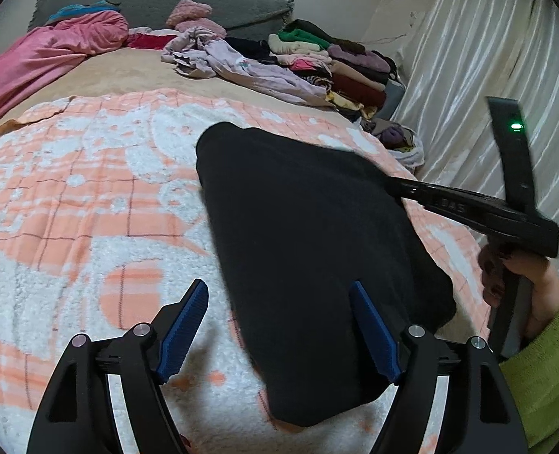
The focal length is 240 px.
(1) does pixel (274, 193) sit closer to the lens than pixel (324, 289) does
(A) No
(B) Yes
Solution: (A) No
(2) Is it pixel (328, 276) or pixel (472, 301) that's farther from the camera?
(A) pixel (472, 301)
(B) pixel (328, 276)
Solution: (A) pixel (472, 301)
(3) If I drew a straight line from pixel (324, 289) to pixel (472, 301), how long would it be?
(A) 13 inches
(B) 7 inches
(C) 23 inches
(D) 40 inches
Solution: (A) 13 inches
